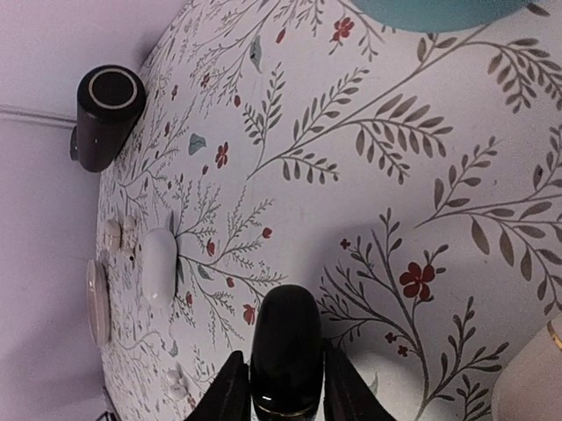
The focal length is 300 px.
> Camera-to-charging case at pixel (285, 338) range? (in millimetres) Leave out the unit.
83
> Figure out the depth difference between pixel (186, 151) and the closer counter at pixel (421, 158)
(in millimetres) Leave out the unit.
142
> In this picture, how far from the camera is pixel (504, 365)? (in millimetres) Leave out the unit.
63
> distance from camera to pixel (120, 144)? (in millimetres) Leave out the unit.
416
> Based on this photo, what's the distance between the counter at pixel (421, 158) and the charging case at pixel (285, 338)? (in millimetres) Leave out the unit.
72
